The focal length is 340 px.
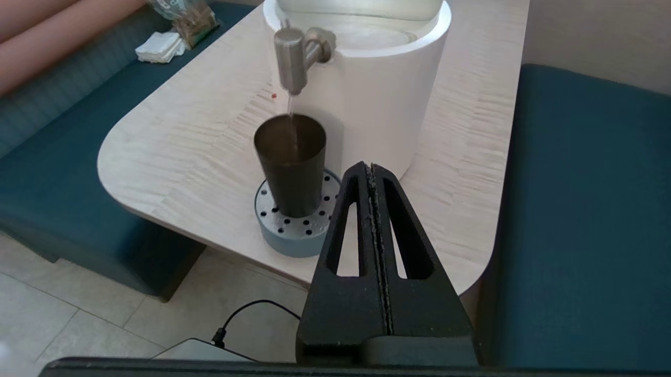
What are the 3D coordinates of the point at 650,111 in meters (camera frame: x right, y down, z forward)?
(1.034, -0.254, 1.095)

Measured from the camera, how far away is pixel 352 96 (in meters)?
0.358

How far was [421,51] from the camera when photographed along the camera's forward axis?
330 mm

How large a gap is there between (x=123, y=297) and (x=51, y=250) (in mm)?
274

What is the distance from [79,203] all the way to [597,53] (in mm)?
1677

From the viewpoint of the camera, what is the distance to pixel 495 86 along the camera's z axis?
680 millimetres

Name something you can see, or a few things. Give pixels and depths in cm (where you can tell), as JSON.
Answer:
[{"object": "round grey drip tray", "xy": [293, 230], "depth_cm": 42.0}, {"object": "black cup", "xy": [291, 162]}, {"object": "steel dispenser tap", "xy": [293, 52], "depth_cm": 28.0}]

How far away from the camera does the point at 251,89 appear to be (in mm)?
659

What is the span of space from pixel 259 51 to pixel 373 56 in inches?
19.69

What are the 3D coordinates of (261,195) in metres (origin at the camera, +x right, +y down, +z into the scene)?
(-0.100, 0.009, 0.450)

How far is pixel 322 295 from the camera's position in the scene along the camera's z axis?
0.080 meters

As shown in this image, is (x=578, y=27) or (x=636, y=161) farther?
(x=578, y=27)

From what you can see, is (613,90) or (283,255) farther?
(613,90)

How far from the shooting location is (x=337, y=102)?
370 mm

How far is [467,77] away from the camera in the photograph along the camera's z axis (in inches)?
27.27

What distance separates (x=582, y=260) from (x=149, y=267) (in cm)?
113.2

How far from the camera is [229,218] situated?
0.485 m
